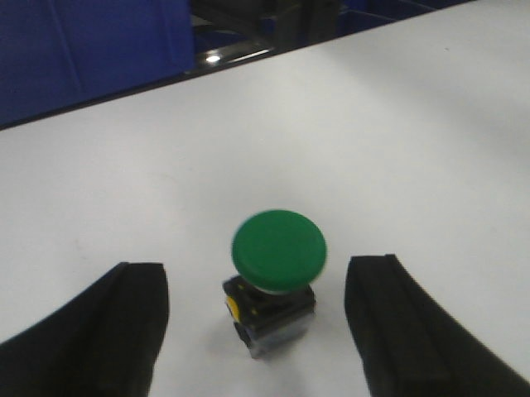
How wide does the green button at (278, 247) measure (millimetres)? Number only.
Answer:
39
